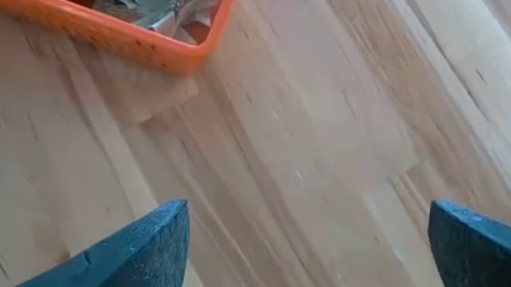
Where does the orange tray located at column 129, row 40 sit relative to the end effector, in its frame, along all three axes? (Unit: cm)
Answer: Roughly 7.3 centimeters to the left, 3.7 centimeters up and 8.0 centimeters forward.
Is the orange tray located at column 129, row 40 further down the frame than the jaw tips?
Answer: No.
